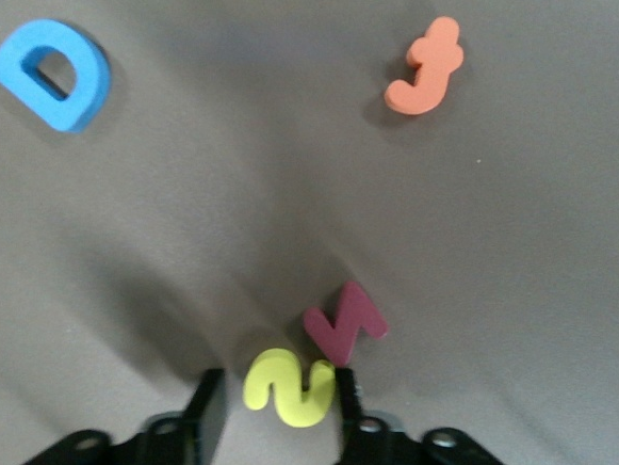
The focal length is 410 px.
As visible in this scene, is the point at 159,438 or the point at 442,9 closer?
the point at 159,438

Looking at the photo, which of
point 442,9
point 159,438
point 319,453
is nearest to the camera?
point 159,438

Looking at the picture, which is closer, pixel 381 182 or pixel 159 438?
pixel 159 438

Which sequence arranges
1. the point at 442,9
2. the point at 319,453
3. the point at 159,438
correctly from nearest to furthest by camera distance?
the point at 159,438 → the point at 442,9 → the point at 319,453

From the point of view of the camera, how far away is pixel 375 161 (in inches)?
5.64

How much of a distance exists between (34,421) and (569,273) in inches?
8.15

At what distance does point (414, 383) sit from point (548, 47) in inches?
4.97

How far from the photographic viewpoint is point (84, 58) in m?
0.13

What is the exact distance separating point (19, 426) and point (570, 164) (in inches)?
8.83

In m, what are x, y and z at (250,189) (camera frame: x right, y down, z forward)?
(-0.020, -0.015, 0.144)

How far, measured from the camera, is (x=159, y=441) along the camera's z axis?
109 mm

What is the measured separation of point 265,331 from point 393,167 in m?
0.07

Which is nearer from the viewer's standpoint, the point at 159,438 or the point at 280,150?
the point at 159,438

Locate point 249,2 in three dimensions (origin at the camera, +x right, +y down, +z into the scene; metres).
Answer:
(-0.020, -0.076, 0.136)

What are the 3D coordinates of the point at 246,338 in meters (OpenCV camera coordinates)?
(-0.023, 0.039, 0.151)

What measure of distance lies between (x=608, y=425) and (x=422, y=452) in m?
0.10

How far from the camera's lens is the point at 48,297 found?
0.15 metres

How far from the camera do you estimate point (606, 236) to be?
0.15m

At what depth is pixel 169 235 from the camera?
0.15 m

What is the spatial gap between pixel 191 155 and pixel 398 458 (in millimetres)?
113

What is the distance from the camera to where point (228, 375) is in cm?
15.3

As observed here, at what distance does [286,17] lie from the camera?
0.14 m

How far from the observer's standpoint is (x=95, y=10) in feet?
0.45
